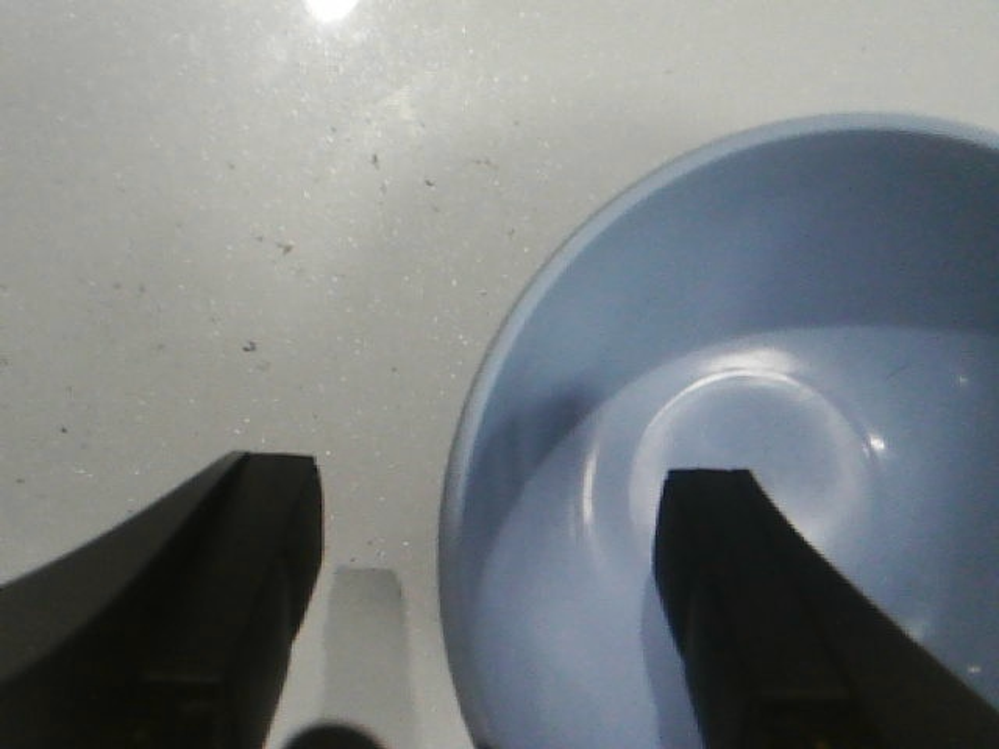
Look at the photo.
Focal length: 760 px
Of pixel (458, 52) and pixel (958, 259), pixel (958, 259) is higher.
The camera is 17.0cm above the tabletop.
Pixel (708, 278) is 2.1cm above the tabletop.
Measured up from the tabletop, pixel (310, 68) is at 0.0cm.
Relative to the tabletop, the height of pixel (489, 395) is 5.4cm.
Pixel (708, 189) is 4.8cm above the tabletop.
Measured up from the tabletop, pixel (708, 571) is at 7.9cm.
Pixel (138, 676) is 9.1cm above the tabletop.
